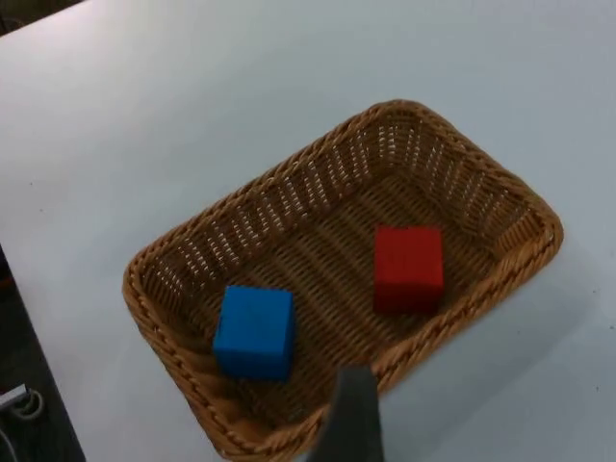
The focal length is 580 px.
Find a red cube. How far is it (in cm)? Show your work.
Position in the image: (407, 268)
Edge pixels: (409, 227), (409, 313)
Size in pixels = 313 - 227 = 86 px
Actual size ≈ 6.7 cm
Depth = focal length * actual size / size in pixels = 580 * 6.7 / 86 = 45.2 cm
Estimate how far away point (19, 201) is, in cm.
55.7
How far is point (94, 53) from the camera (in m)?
0.66
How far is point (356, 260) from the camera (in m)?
0.49
